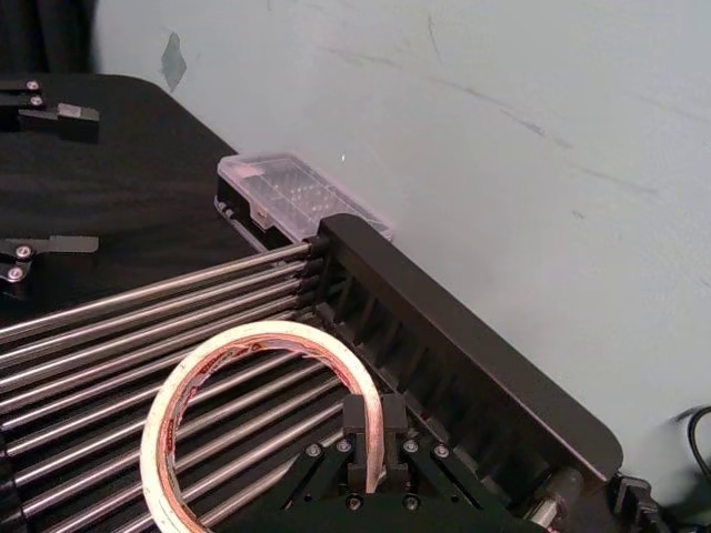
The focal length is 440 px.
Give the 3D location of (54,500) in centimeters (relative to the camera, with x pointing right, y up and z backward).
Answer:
(-13.8, -10.4, -19.8)

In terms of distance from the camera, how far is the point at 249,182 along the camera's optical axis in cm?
38.9

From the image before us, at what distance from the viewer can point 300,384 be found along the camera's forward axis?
11.23 inches

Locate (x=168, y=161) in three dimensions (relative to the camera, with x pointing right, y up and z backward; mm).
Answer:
(-212, 125, -486)

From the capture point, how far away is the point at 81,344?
0.226 meters

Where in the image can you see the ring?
[257, 337]

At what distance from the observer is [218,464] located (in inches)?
9.15

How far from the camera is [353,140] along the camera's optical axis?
0.402 metres

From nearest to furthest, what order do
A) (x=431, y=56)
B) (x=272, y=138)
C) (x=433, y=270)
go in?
1. (x=431, y=56)
2. (x=433, y=270)
3. (x=272, y=138)

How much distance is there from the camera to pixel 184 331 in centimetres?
26.8

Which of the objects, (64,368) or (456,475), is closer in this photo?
(456,475)

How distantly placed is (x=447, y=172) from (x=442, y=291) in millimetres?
115

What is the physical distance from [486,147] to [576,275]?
10.8 cm

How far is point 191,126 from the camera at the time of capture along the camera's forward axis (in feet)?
1.884

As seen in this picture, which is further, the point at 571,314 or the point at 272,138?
the point at 272,138

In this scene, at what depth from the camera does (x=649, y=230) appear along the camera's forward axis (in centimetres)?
25.0

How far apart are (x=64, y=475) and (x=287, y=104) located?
375 mm

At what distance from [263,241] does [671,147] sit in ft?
0.972
